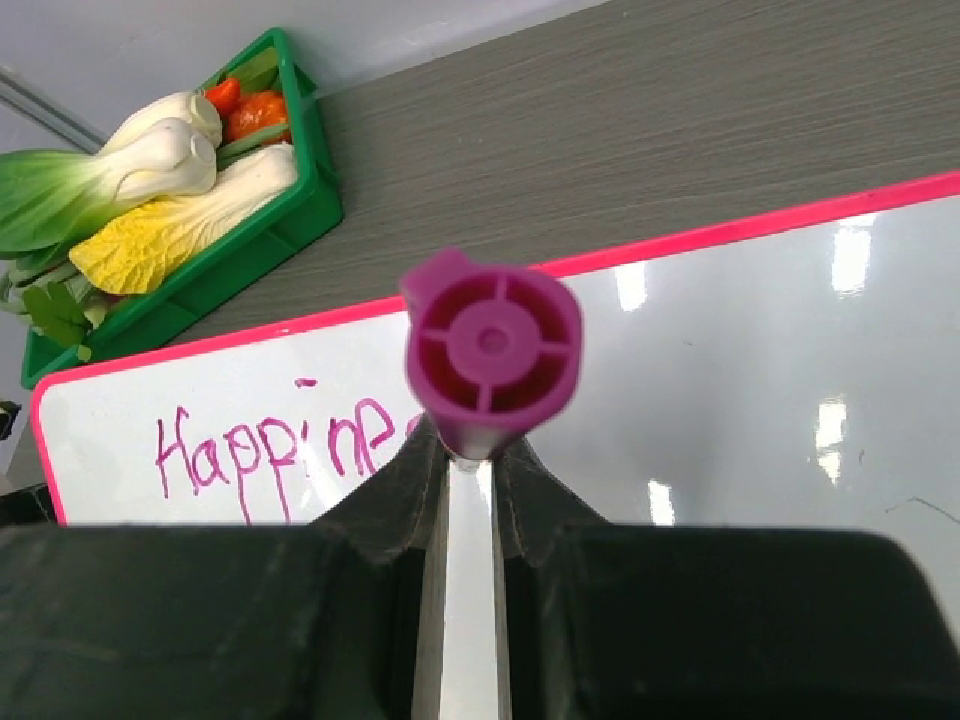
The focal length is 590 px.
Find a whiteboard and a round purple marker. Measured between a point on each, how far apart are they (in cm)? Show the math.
Whiteboard: pixel (771, 378), depth: about 16.2 cm
Round purple marker: pixel (495, 341), depth: about 5.3 cm
Gap in the image plane: about 7.9 cm
Depth gap = 16.2 - 5.3 = 10.9 cm
Straight-line distance = sqrt(gap in the image plane^2 + depth gap^2) = sqrt(7.9^2 + 10.9^2) = 13.5 cm
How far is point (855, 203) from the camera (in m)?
0.147
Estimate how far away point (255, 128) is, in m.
0.516
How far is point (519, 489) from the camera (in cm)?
9.5
